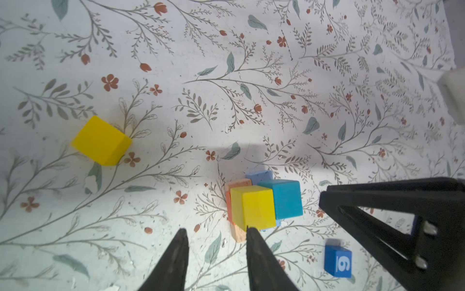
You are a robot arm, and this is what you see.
Input: Reading the photo row by row from the top, which of the teal cube @ (286, 188) or the yellow cube @ (100, 141) would you reach first?
A. the teal cube
B. the yellow cube
Output: B. the yellow cube
Input: If I'm facing the camera, should I look to my left or right of the yellow cube @ (100, 141) to find the teal cube @ (286, 188)?
A. right
B. left
Output: B. left
Input: Would choosing the teal cube @ (286, 188) be an error if the request was for whichever of the teal cube @ (286, 188) and the yellow cube @ (100, 141) is further right in the image?
A. no
B. yes
Output: A. no
